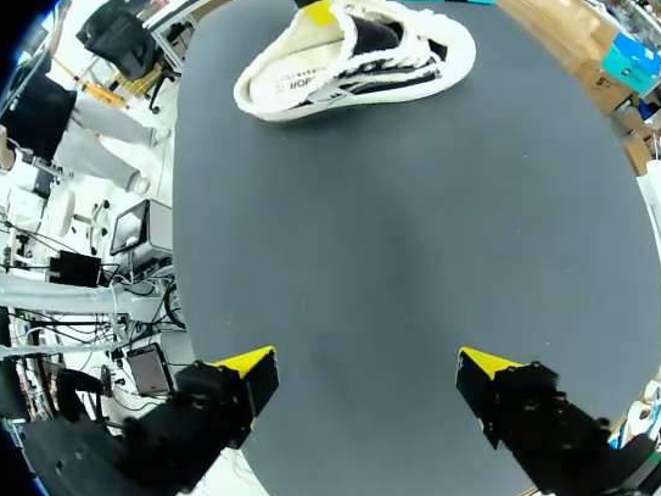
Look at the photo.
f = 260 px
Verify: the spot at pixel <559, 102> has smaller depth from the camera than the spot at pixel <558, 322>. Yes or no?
No
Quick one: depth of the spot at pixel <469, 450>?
17.2cm
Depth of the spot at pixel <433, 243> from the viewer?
21.9cm
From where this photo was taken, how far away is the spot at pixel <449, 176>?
22.7cm
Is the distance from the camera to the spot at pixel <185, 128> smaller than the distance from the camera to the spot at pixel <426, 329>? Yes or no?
No
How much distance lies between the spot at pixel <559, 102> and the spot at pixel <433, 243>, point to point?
32.4cm
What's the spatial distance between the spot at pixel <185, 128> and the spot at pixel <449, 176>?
36.6cm
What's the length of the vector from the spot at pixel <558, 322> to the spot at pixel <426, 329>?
15.2cm
